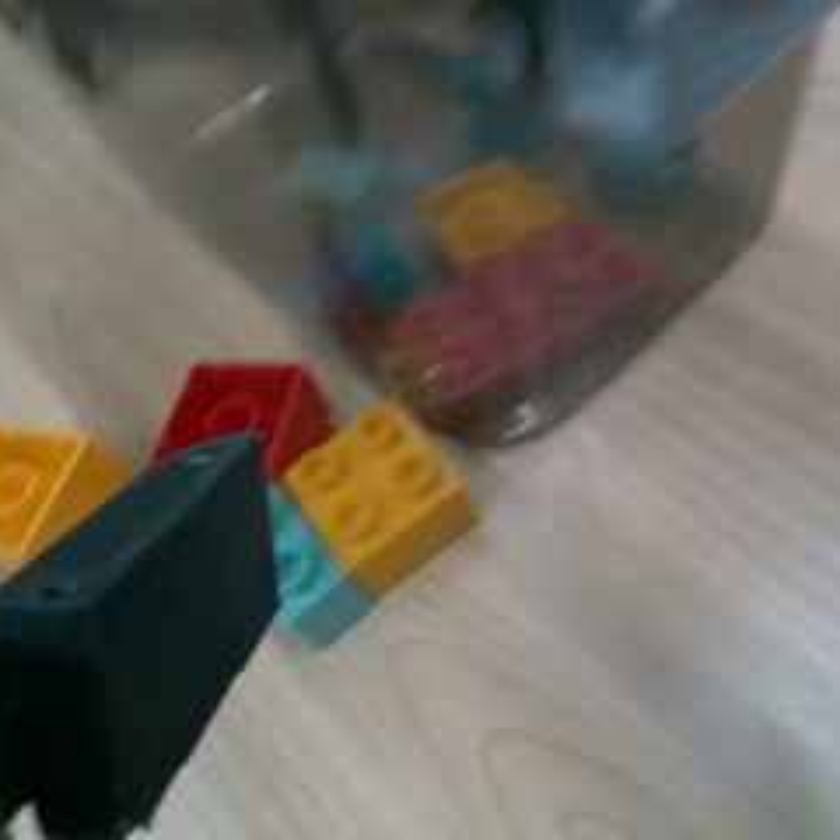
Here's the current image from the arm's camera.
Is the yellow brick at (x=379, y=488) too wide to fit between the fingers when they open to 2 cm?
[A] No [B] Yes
B
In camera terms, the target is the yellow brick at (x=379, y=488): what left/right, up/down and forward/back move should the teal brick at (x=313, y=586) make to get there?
1.2 cm right, 2.0 cm up, 0.8 cm forward
